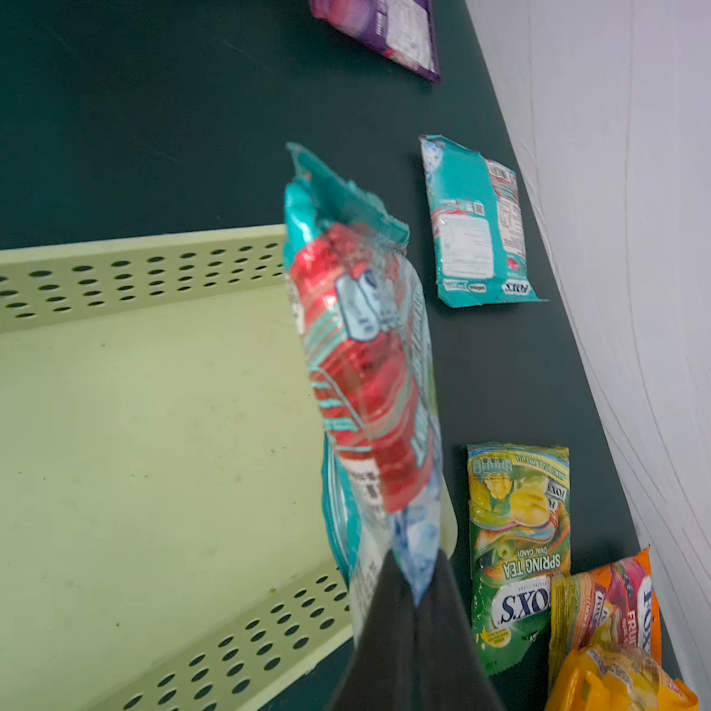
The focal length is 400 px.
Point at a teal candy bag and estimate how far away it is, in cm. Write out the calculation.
Position in the image: (471, 186)
Opposite edges: (473, 151), (490, 303)
Apparent size = sqrt((490 - 473)^2 + (303 - 151)^2) = 153 px
Physical size: about 16.0 cm
Depth = focal length * physical size / apparent size = 400 * 16.0 / 153 = 41.8 cm
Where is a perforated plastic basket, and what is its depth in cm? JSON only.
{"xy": [96, 457], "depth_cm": 23.4}
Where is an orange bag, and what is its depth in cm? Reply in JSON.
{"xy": [609, 677], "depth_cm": 33.4}
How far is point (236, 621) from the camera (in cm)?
24.8
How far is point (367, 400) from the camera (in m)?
0.072
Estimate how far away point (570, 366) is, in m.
0.501
